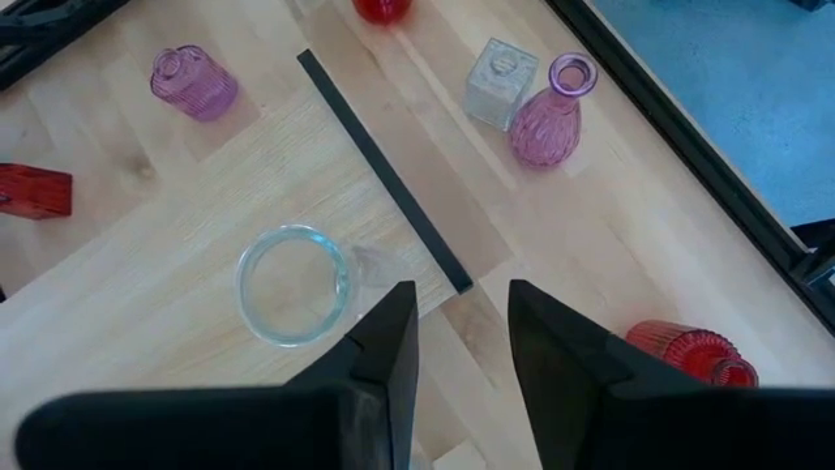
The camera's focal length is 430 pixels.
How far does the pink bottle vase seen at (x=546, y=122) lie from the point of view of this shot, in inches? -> Seen from the camera, the pink bottle vase seen at (x=546, y=122) lies at a depth of 14.5 in.
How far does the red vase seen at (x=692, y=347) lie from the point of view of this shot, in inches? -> Seen from the camera, the red vase seen at (x=692, y=347) lies at a depth of 12.6 in.
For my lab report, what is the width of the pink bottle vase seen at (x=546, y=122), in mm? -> The pink bottle vase seen at (x=546, y=122) is roughly 51 mm across.
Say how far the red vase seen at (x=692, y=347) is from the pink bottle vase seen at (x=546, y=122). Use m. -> The distance from the red vase seen at (x=692, y=347) to the pink bottle vase seen at (x=546, y=122) is 0.214 m.
